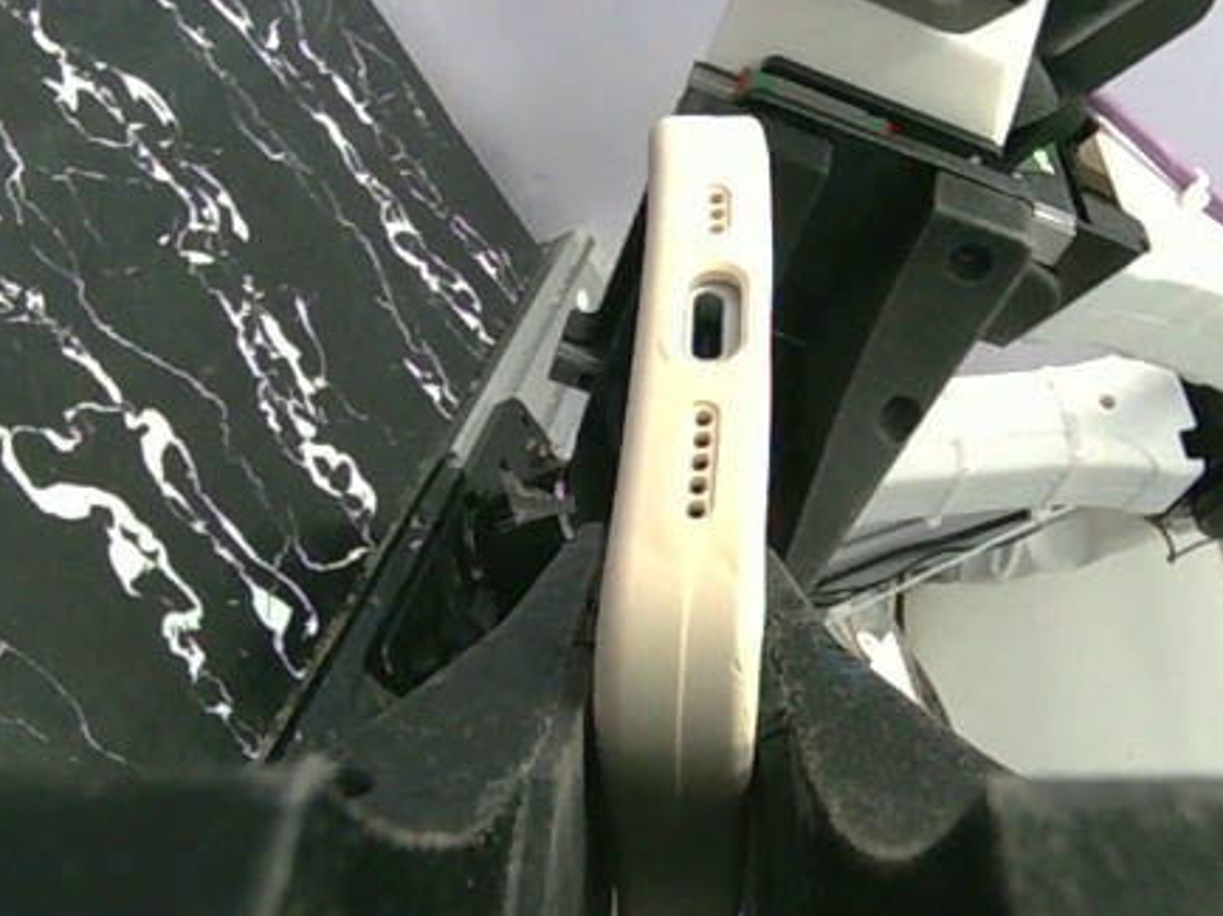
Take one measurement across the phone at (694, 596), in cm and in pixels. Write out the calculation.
Physical size ~ 1.2 cm
Edges: (600, 589), (766, 603)
Size in pixels = sqrt((766 - 600)**2 + (603 - 589)**2) = 167 px
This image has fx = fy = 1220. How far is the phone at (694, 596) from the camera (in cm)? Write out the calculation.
Distance from the camera = focal length * physical size / size in pixels = 1220 * 1.2 / 167 = 8.8 cm
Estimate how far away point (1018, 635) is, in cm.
293.0
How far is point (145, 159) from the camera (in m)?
0.47
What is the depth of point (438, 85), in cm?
71.5
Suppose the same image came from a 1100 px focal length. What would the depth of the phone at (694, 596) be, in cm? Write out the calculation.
Distance from the camera = focal length * physical size / size in pixels = 1100 * 1.2 / 167 = 7.9 cm
